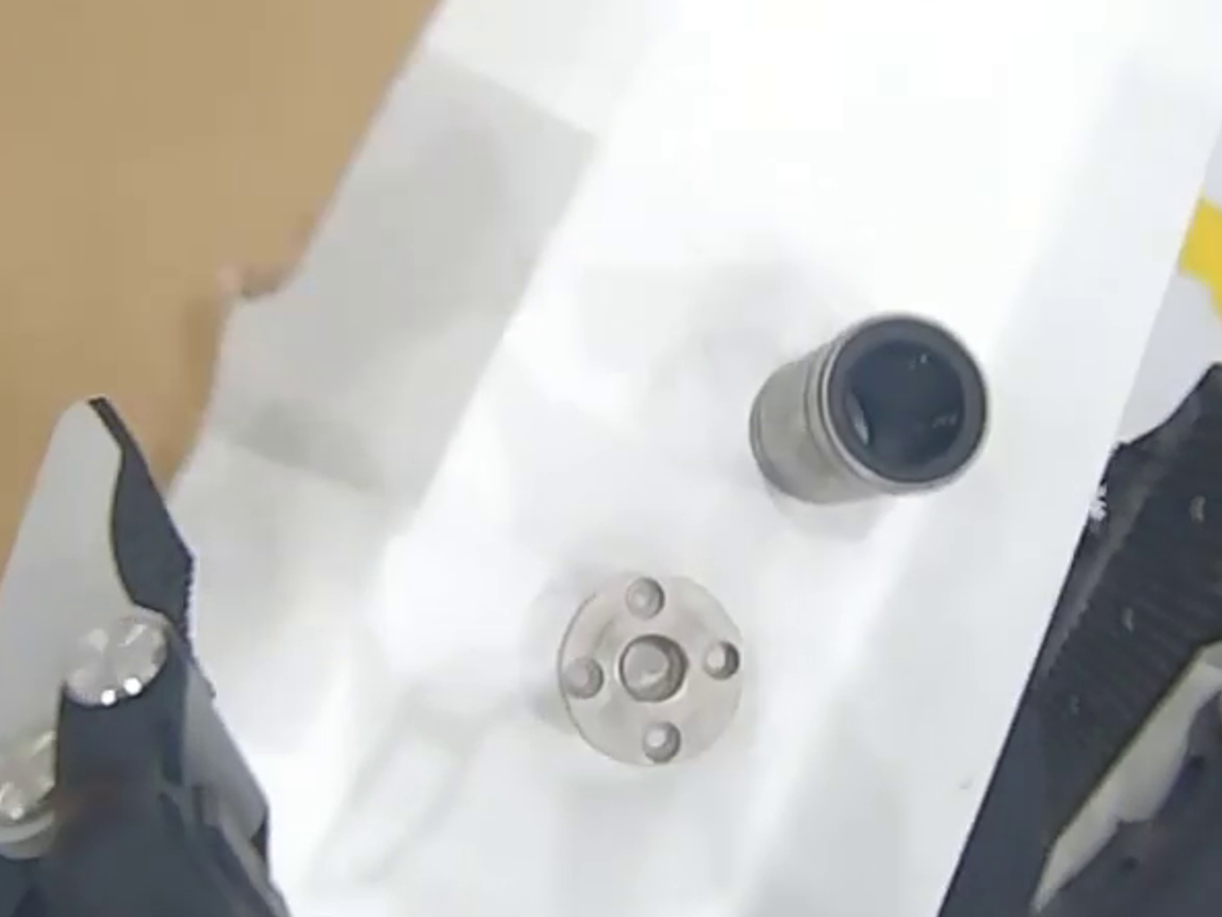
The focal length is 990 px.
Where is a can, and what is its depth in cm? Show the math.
Pixel: (874, 413)
Edge pixels: (857, 323), (878, 494)
Apparent size = √((878 − 857)² + (494 − 323)²) = 172 px
Physical size ≈ 4.7 cm
Distance = focal length × physical size / apparent size = 990 × 4.7 / 172 = 27.1 cm
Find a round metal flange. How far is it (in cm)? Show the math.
Pixel: (654, 668)
Edge pixels: (641, 765), (662, 577)
Apparent size = √((662 − 641)² + (765 − 577)²) = 189 px
Physical size ≈ 5.5 cm
Distance = focal length × physical size / apparent size = 990 × 5.5 / 189 = 28.8 cm
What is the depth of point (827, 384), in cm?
26.9
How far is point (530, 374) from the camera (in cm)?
32.5
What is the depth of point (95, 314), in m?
0.14
